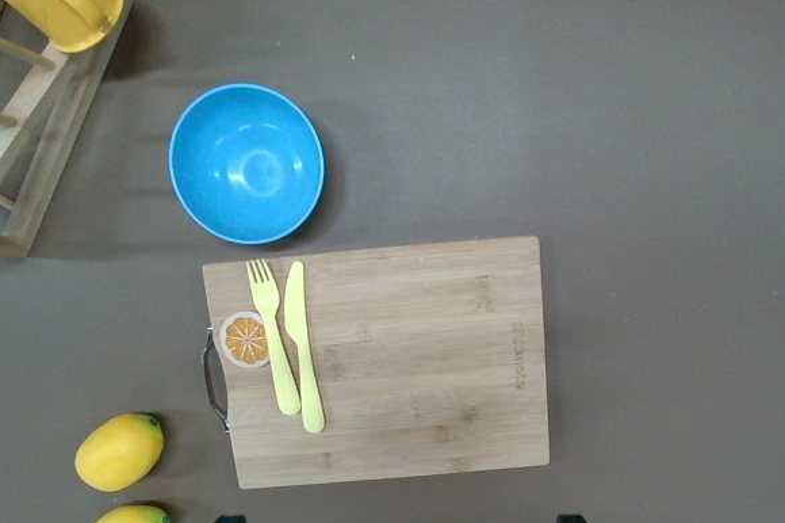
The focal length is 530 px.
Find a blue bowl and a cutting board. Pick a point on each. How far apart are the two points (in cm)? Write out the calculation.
Blue bowl: at (247, 164), depth ≈ 49.1 cm
Cutting board: at (391, 361), depth ≈ 52.8 cm
Offset in the image plane ≈ 23.0 cm
Depth offset = 52.8 - 49.1 = 3.7 cm
Total distance = √(offset in the image plane² + depth offset²) = √(23.0² + 3.7²) = 23.3 cm
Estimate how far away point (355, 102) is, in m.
0.50
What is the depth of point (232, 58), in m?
0.49
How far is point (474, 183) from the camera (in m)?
0.51
